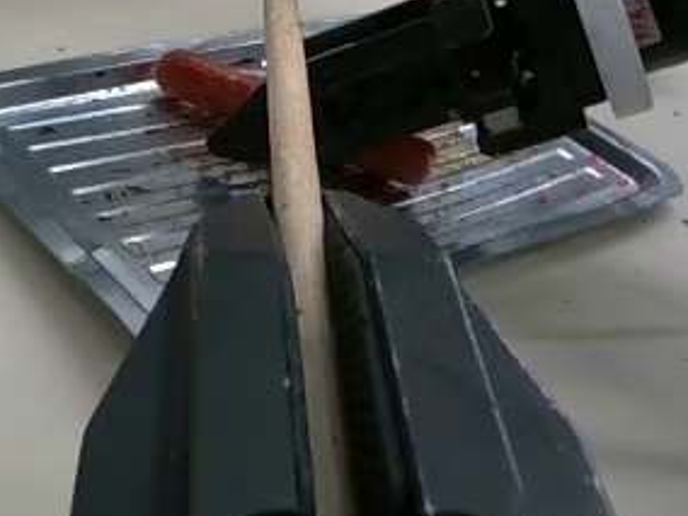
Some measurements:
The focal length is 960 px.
Input: What's the camera depth reading for the spot at (681, 272)?
A) 0.323 m
B) 0.506 m
Output: A
Input: Estimate depth: the spot at (66, 165).
A) 1.133 m
B) 0.268 m
C) 0.130 m
D) 0.551 m
Output: B
Input: Give me the depth of the spot at (631, 253).
A) 0.185 m
B) 0.564 m
C) 0.323 m
D) 0.106 m
Output: C
